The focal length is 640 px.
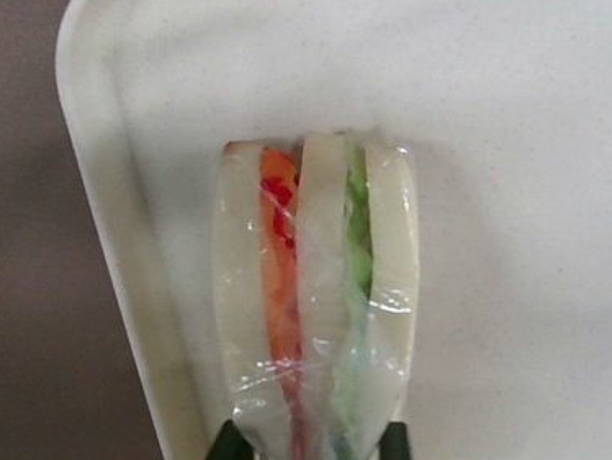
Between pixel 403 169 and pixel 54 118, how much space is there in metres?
0.103

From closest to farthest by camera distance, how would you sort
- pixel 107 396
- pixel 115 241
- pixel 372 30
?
pixel 372 30 → pixel 115 241 → pixel 107 396

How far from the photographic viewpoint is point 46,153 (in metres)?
0.194

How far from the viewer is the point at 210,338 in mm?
202

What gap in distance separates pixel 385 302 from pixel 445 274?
0.160 ft

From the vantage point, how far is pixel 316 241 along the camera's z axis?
0.142m

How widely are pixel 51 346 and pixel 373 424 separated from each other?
0.127 m

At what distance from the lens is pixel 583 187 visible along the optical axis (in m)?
0.171

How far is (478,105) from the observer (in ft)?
0.555

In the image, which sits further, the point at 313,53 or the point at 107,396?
the point at 107,396

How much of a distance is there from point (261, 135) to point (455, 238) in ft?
0.206

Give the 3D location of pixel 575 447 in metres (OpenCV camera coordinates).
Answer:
(0.087, 0.071, 0.196)

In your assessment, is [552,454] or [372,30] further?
[552,454]

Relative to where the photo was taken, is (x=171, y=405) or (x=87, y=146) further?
(x=171, y=405)

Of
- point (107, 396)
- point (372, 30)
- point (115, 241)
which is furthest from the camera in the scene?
point (107, 396)

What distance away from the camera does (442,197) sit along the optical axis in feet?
0.584

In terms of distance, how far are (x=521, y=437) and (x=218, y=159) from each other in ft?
0.422

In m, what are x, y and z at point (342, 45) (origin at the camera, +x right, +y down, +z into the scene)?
(0.010, -0.049, 0.170)

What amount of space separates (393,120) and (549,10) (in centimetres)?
4.9

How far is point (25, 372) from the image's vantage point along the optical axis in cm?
21.9

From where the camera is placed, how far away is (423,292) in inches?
7.37

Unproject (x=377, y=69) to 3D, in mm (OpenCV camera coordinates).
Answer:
(19, -43, 171)

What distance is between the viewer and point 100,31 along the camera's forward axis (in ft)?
0.580
